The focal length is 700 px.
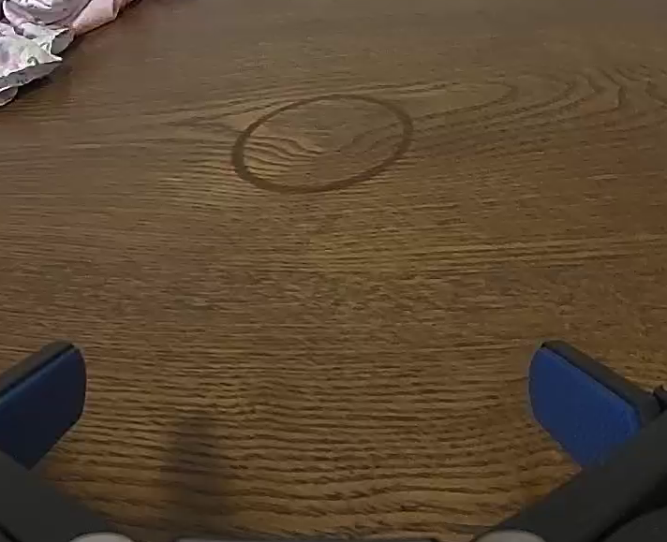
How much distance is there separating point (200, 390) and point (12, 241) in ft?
0.433

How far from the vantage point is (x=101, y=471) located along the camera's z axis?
186mm

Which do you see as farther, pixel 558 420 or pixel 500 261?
pixel 500 261

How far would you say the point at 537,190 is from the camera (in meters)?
0.250

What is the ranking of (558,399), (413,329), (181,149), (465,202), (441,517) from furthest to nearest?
1. (181,149)
2. (465,202)
3. (413,329)
4. (441,517)
5. (558,399)

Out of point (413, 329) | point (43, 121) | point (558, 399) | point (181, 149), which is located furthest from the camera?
point (43, 121)

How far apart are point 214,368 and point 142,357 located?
2.7 centimetres

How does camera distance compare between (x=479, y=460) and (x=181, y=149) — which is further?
(x=181, y=149)

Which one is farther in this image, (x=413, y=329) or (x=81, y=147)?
(x=81, y=147)

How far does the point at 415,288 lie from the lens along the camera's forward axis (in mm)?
222

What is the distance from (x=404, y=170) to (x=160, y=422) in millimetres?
136

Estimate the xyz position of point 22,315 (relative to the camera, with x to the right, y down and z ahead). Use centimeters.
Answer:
(-11.4, 1.9, 24.1)

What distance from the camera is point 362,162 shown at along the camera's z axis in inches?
11.06

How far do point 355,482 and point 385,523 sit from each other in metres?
0.015

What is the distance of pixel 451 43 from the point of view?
35.3 cm

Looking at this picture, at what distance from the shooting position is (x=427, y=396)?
0.624 feet

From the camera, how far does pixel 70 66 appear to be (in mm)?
424

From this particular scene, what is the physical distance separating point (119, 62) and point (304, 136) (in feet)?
0.585

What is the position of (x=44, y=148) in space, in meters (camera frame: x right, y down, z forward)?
(-0.152, -0.062, 0.342)

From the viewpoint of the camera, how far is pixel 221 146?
311 millimetres

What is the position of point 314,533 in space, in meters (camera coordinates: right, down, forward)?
(-0.004, 0.064, 0.163)

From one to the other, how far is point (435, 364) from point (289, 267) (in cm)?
6.7

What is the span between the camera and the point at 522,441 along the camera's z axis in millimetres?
173
